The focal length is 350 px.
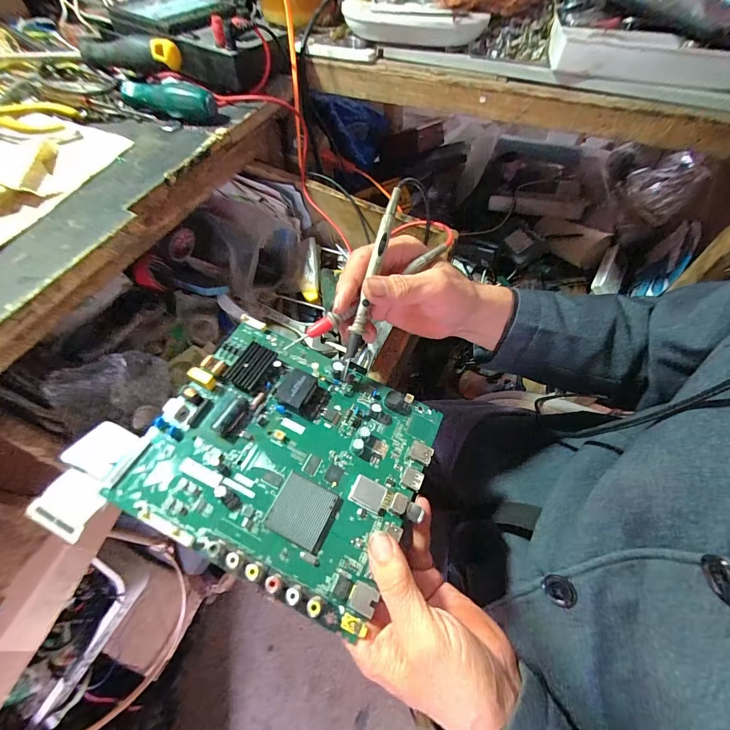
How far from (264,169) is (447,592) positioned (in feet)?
1.622

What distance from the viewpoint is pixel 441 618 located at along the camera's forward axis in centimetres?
21.3

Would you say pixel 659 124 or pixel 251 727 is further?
pixel 251 727

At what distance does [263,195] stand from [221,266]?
0.339 ft

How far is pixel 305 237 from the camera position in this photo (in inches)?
19.07

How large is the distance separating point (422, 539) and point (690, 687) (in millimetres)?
148

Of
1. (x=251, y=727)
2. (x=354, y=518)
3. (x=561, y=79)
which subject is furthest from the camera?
(x=251, y=727)

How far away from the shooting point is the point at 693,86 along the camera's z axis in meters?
0.332

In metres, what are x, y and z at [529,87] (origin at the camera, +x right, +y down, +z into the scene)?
(0.175, -0.294, 0.370)

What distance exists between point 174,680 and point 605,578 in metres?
0.929

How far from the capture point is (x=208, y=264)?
433 millimetres

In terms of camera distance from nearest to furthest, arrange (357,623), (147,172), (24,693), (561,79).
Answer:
(357,623) → (147,172) → (561,79) → (24,693)

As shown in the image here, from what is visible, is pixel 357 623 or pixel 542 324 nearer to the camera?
pixel 357 623

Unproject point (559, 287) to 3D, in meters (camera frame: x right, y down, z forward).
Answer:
(0.380, -0.151, 0.686)

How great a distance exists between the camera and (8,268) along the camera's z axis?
25.9cm

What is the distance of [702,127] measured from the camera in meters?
0.334

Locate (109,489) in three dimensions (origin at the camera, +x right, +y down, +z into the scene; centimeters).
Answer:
(-17.5, 8.5, 24.7)

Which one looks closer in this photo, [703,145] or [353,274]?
[353,274]

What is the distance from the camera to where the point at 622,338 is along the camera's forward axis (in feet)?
1.108

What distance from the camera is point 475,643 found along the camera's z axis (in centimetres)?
20.7

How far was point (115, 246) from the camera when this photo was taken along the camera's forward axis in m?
0.279

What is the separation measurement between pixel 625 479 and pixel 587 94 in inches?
14.84

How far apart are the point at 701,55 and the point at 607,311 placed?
0.844 feet
